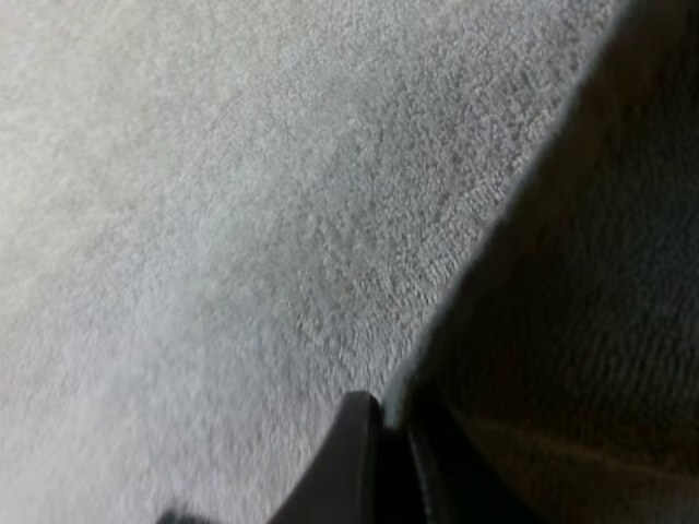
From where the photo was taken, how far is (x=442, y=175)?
245 millimetres

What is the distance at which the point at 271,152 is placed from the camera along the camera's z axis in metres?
0.275

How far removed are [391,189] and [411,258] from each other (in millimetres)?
27

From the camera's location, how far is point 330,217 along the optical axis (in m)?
0.266

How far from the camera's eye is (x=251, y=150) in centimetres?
27.8

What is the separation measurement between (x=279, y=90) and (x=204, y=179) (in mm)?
52

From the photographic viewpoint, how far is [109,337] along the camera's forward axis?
0.318 metres

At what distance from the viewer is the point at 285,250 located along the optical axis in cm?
27.5

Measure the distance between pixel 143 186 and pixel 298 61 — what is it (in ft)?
0.308

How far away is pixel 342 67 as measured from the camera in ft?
0.849

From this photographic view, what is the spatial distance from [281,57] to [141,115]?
0.246ft

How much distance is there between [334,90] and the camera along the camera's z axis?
0.856 feet

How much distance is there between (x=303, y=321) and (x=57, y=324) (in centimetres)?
13.9

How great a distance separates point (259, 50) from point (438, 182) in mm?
95

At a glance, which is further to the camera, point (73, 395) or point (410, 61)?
point (73, 395)

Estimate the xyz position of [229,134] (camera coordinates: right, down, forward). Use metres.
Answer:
(-0.056, -0.059, 0.282)

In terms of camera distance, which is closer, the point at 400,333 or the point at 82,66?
the point at 400,333

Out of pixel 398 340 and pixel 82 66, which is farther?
pixel 82 66

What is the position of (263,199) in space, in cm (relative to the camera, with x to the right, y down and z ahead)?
(-4.1, -3.1, 27.8)

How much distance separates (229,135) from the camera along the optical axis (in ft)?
0.926

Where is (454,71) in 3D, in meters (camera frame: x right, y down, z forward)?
(0.033, -0.073, 0.241)
